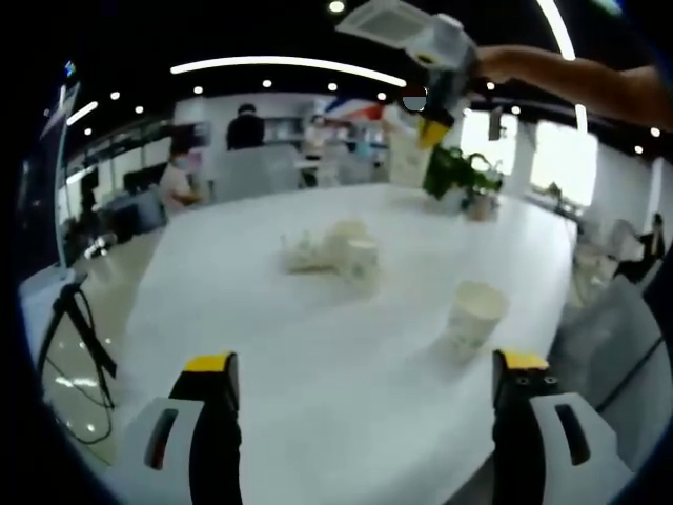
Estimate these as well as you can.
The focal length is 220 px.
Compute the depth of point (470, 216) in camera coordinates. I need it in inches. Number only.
32.9

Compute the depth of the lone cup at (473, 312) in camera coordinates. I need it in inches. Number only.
8.2

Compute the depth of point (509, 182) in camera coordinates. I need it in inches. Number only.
167.8

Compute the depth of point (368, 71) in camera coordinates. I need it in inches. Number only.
118.9

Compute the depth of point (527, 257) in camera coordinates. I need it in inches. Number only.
20.8

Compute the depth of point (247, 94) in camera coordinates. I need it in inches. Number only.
134.8

